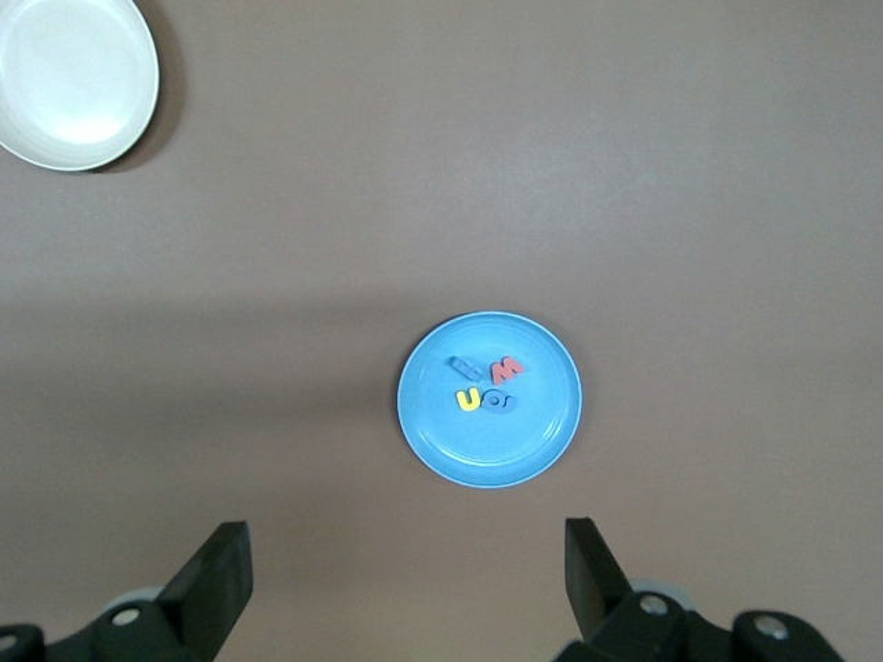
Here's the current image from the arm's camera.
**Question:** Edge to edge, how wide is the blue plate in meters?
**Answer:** 0.198 metres

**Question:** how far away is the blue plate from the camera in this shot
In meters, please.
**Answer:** 0.599 metres

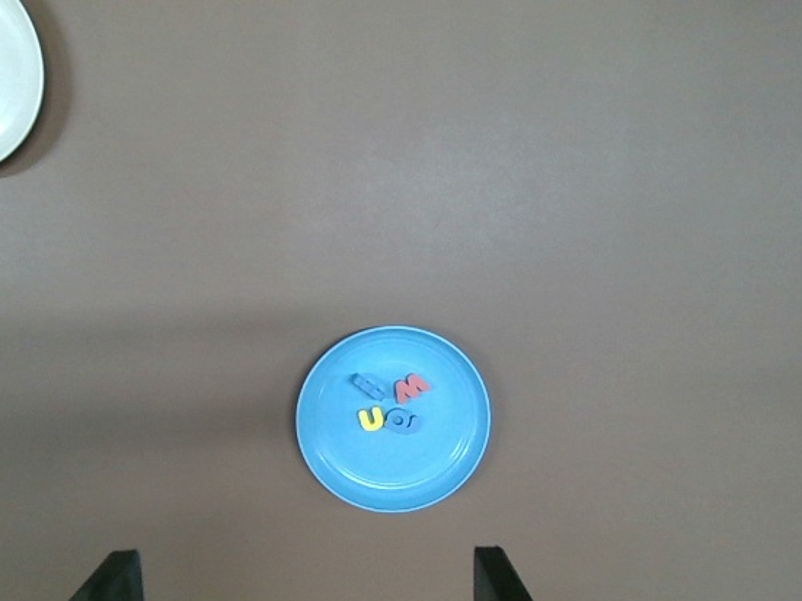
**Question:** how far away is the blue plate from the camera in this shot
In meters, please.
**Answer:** 0.599 metres

